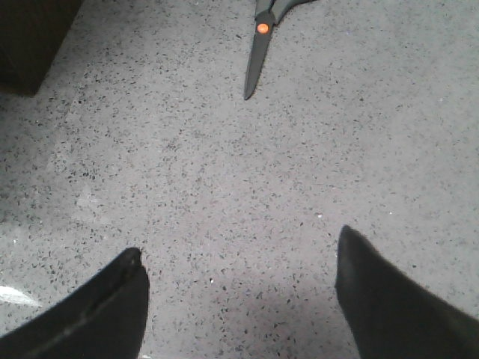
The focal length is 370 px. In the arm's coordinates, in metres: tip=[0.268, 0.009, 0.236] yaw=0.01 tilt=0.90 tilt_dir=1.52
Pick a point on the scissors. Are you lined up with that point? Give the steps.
Scissors: at (270, 13)
Going straight down, the gripper lands at: (231, 330)
Gap right in the picture ~ 0.038 m
Gap up in the picture ~ 0.276 m
Picture right, in the arm's axes = (cos(yaw), sin(yaw)) = (cos(0.01), sin(0.01)) = (1.000, 0.010)
Picture up, in the arm's axes = (-sin(yaw), cos(yaw)) = (-0.010, 1.000)
Move = gap right * picture right + gap up * picture up = 0.038 * (1.000, 0.010) + 0.276 * (-0.010, 1.000) = (0.035, 0.276) m
New position = tip + move = (0.268, 0.009) + (0.035, 0.276) = (0.303, 0.285) m
Length of the move = sqrt(0.035**2 + 0.276**2) = 0.278 m
Lined up (within 0.02 m)? 0.278 >= 0.02, so no
